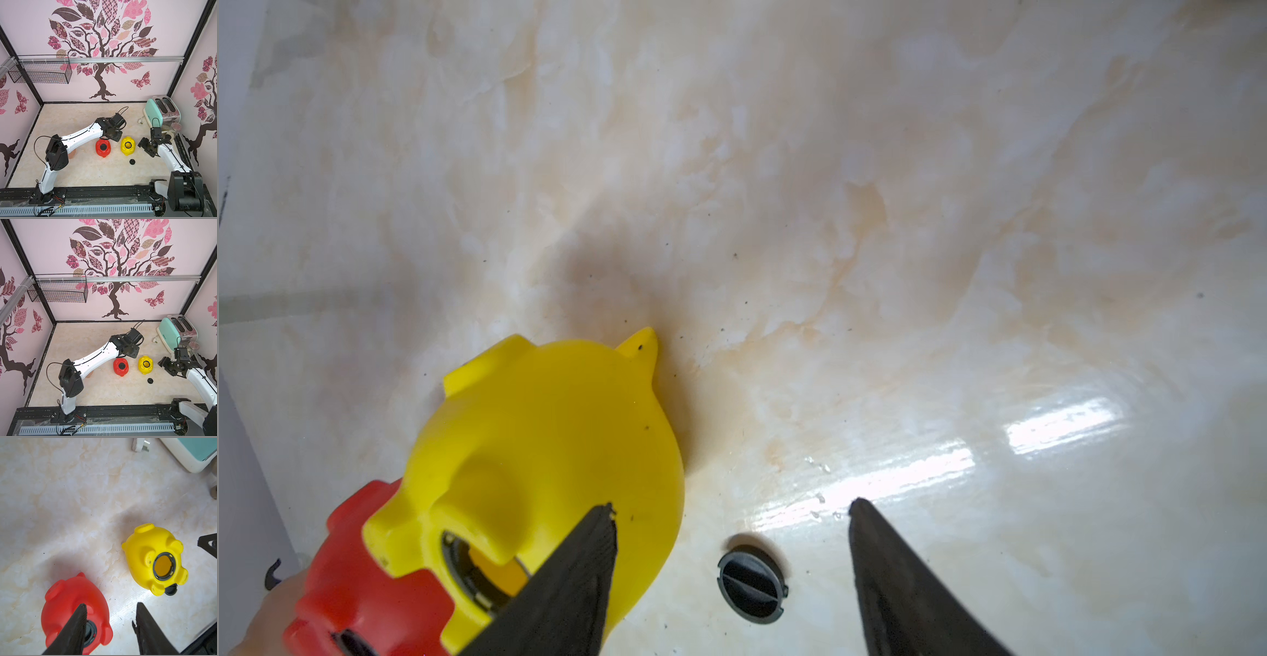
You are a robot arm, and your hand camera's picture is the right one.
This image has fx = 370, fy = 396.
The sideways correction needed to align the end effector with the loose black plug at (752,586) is 1.1 centimetres right.
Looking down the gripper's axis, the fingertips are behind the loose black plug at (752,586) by 5.1 centimetres.
